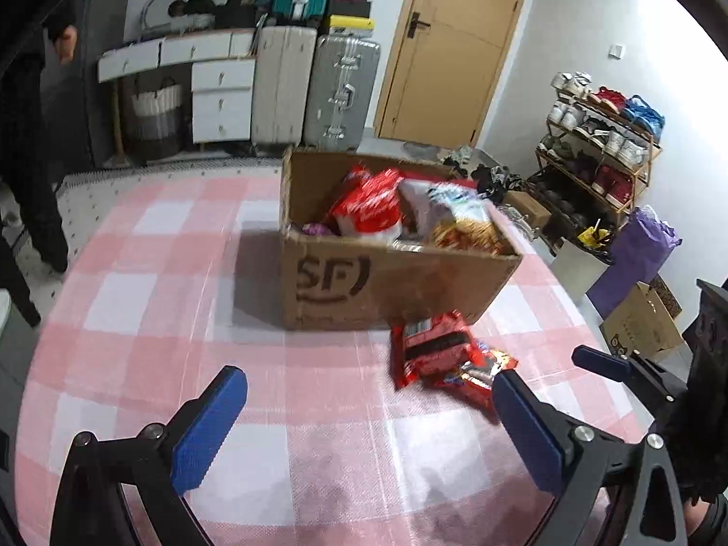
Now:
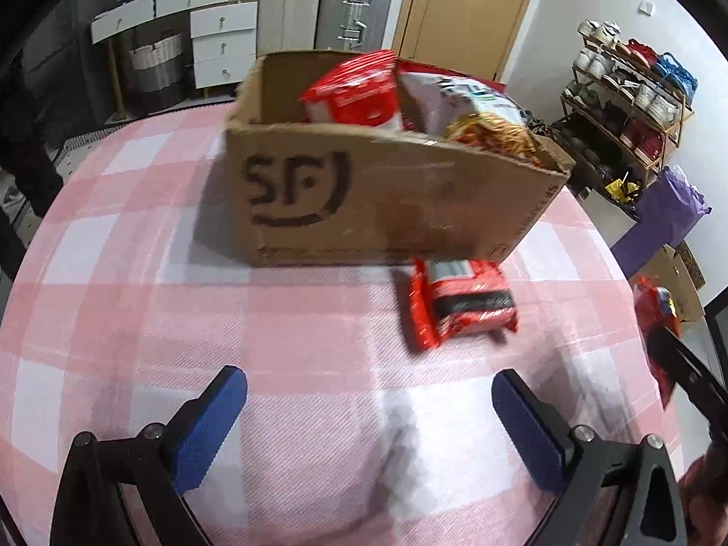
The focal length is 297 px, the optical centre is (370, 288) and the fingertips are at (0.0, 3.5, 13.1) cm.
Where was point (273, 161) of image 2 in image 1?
[319, 262]
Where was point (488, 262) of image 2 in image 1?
[464, 323]
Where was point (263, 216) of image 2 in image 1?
[304, 296]
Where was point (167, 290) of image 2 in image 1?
[217, 346]
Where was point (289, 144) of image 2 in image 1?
[329, 250]
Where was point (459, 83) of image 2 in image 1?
[442, 190]
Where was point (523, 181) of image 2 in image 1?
[486, 267]
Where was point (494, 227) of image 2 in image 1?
[467, 301]
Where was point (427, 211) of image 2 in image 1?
[420, 292]
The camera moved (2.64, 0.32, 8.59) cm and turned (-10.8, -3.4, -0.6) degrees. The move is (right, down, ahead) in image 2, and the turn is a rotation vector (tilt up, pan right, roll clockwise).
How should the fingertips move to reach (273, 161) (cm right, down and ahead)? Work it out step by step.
Same point in image 1: (319, 262)
Lens distortion: too large to triangulate
Depth ≈ 14.9 cm
Right of the camera ≈ -5.4 cm
Down from the camera ≈ -7.1 cm
Offset = (right, down, depth) - fingertips = (-5.4, -7.1, 14.9) - (0.0, 3.5, 13.1) = (-5.4, -10.6, 1.8) cm
Between the fingers? no
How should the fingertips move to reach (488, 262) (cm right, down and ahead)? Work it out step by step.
Same point in image 1: (464, 323)
Lens distortion: small
With the camera's turn undone = (464, 323) rotated by (10.8, 3.4, 0.6) degrees = (483, 268)
Parallax in y = 268 - 262 = 6 px, too small to triangulate
Depth ≈ 23.6 cm
Right of the camera ≈ 10.0 cm
Down from the camera ≈ -2.2 cm
Offset = (right, down, depth) - fingertips = (10.0, -2.2, 23.6) - (0.0, 3.5, 13.1) = (10.0, -5.7, 10.5) cm
Between the fingers? no
